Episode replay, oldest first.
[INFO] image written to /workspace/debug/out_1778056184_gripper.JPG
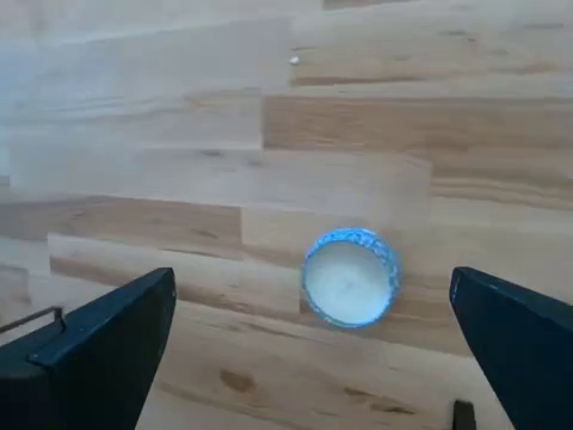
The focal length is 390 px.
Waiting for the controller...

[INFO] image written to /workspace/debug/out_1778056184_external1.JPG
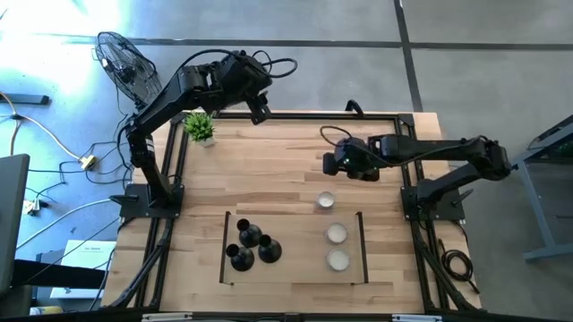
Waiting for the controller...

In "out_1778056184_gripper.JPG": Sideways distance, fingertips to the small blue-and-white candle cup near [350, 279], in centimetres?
right: 3
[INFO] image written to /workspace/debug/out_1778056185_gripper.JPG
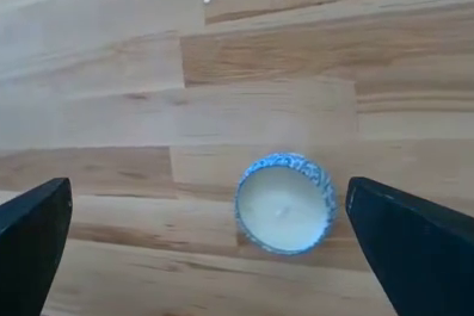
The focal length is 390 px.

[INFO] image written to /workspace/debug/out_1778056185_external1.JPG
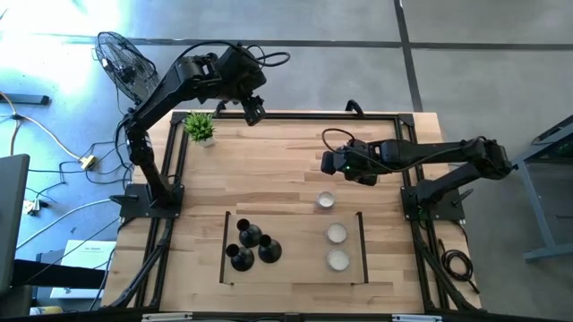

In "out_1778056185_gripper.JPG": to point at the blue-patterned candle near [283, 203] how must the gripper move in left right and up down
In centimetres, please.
right: 5, down: 8
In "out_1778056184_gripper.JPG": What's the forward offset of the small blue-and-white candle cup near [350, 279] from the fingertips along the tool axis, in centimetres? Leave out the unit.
12
